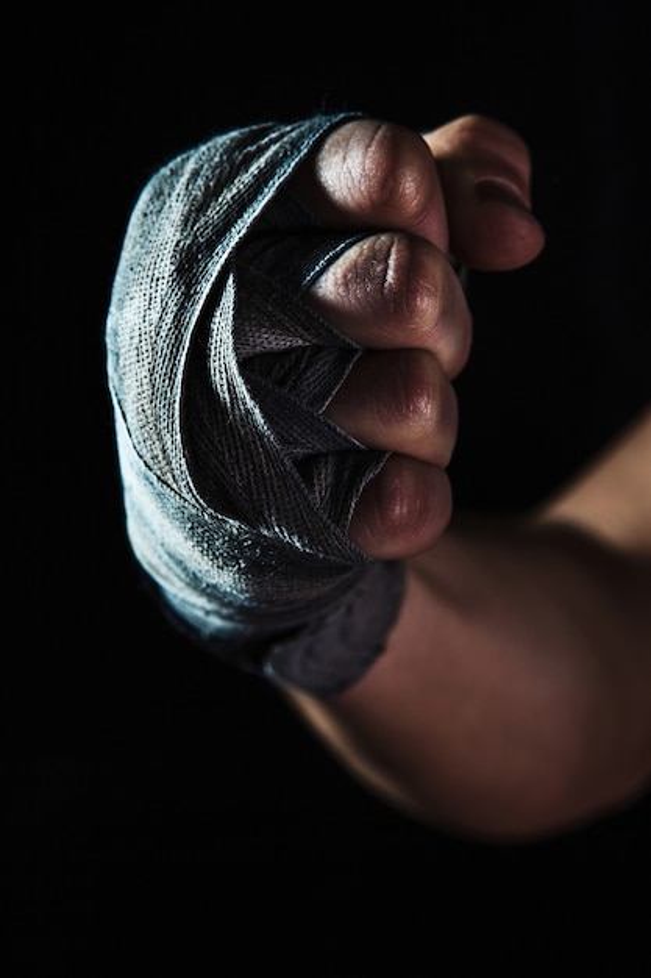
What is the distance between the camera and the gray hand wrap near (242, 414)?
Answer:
37.0 cm
